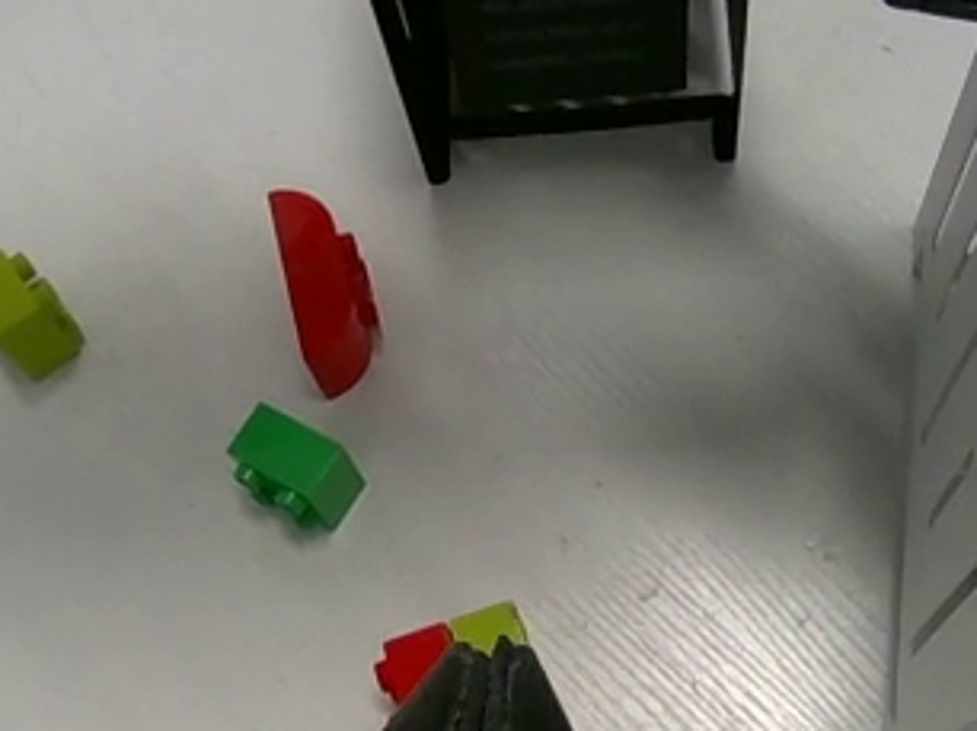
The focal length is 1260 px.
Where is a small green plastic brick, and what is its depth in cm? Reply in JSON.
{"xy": [298, 470], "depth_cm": 37.6}
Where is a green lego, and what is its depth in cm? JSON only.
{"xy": [7, 295], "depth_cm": 40.5}
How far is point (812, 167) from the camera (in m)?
0.429
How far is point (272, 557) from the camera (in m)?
0.401
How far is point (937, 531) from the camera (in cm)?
32.1
